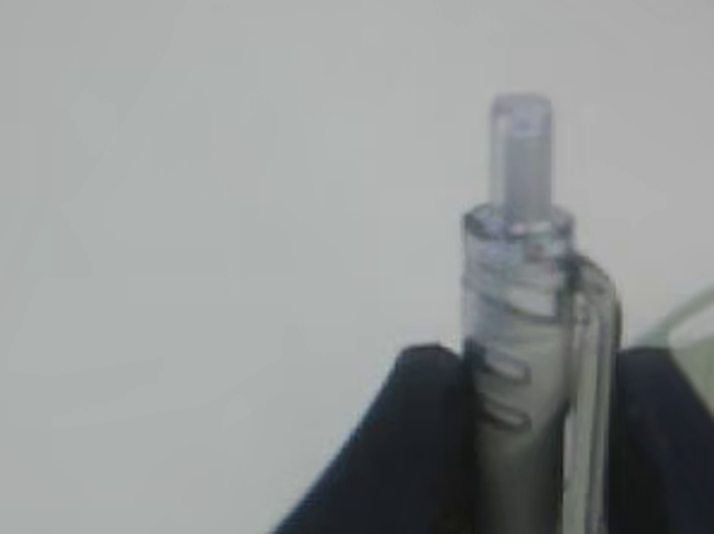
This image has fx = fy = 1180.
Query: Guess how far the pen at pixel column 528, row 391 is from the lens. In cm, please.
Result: 10.6 cm.
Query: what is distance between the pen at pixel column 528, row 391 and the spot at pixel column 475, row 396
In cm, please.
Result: 0.5 cm.
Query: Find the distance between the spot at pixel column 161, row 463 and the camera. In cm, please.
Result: 49.7 cm.
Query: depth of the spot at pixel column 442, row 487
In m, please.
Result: 0.094 m.
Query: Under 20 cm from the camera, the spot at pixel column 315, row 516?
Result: Yes.
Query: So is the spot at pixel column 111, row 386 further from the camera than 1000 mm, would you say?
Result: No.
